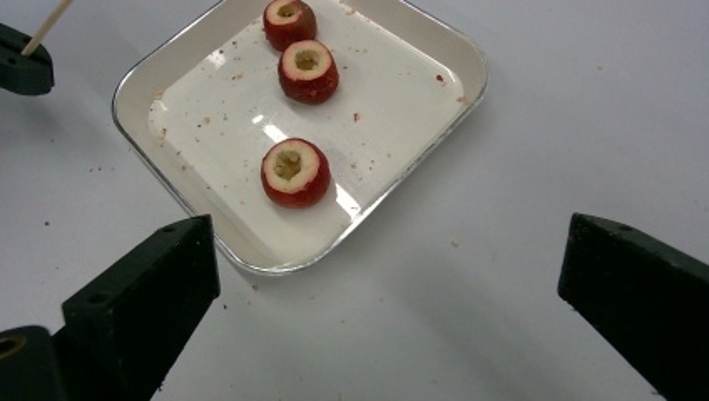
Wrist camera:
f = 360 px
In this picture, how far from the camera is the white square dish?
(1) 14.9 inches (2) 7.7 inches
2
Is the cored red fruit slice at (293,164)'s width under 0.6 inches?
(1) Yes (2) No
2
What is the distance between the camera and the wooden skewer?
(1) 60.2 inches (2) 28.7 inches (3) 13.7 inches (4) 6.6 inches
4
